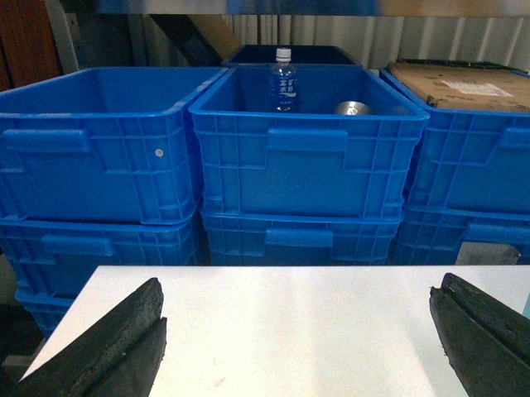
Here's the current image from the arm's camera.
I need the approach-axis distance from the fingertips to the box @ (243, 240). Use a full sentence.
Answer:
Only counting the approach direction, the box @ (243, 240) is forward of the fingertip plane by 35.7 centimeters.
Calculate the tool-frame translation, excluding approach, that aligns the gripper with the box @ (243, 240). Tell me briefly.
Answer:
Move 5.2 centimeters left and 24.6 centimeters down.
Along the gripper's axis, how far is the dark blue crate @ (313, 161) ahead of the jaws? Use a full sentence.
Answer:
Ignoring sideways offset, the dark blue crate @ (313, 161) is ahead of the fingertips along the tool axis by 35.1 centimeters.
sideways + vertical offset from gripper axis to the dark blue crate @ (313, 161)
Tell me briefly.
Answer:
Move the gripper 4.9 centimeters right and 11.0 centimeters down.
